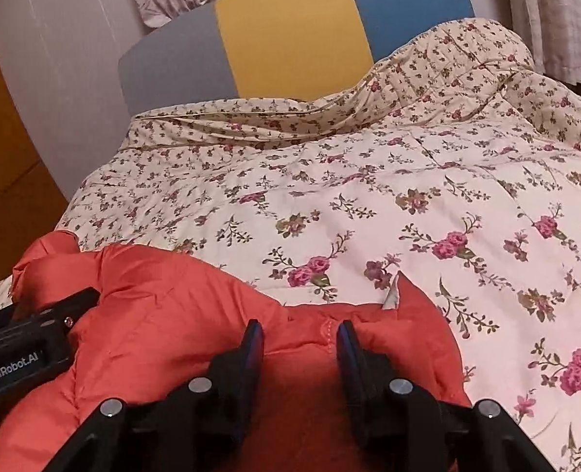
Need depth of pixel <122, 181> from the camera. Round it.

65 cm

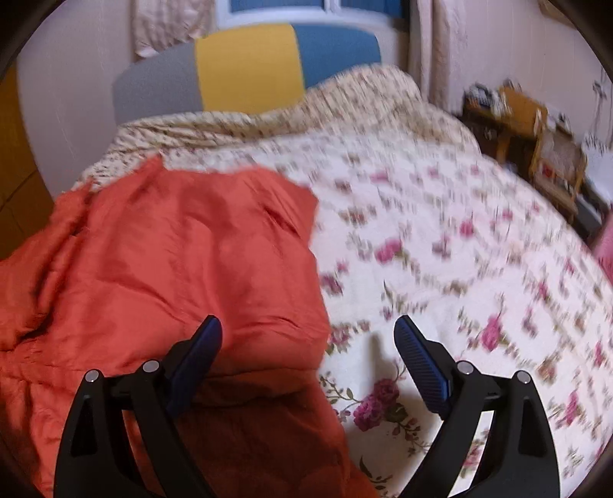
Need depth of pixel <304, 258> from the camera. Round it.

14 cm

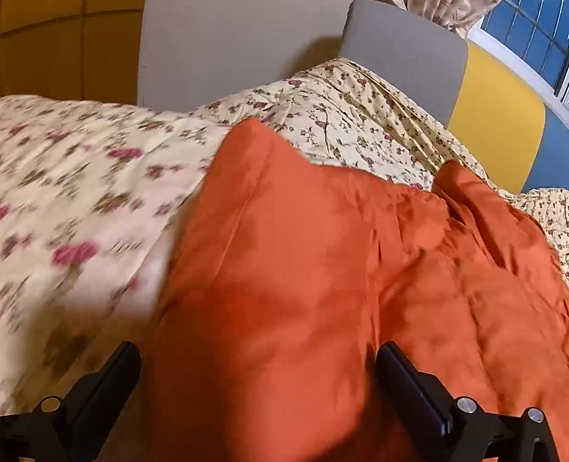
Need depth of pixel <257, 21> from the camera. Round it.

97 cm

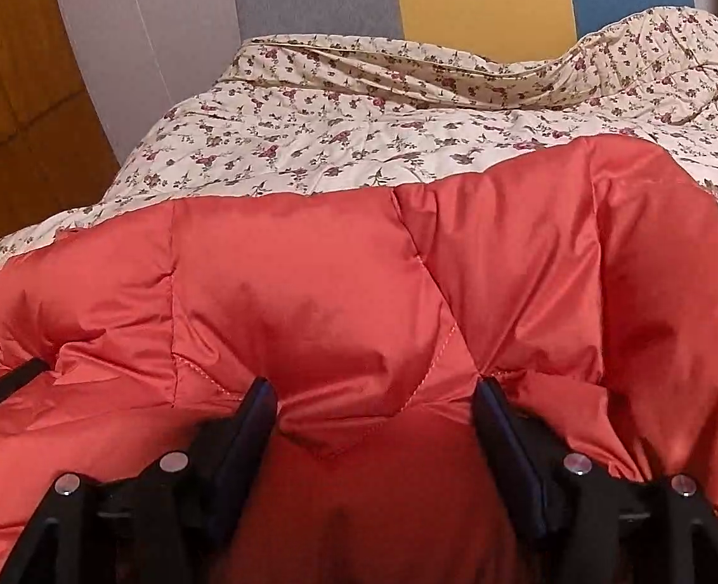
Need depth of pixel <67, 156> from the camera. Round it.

115 cm

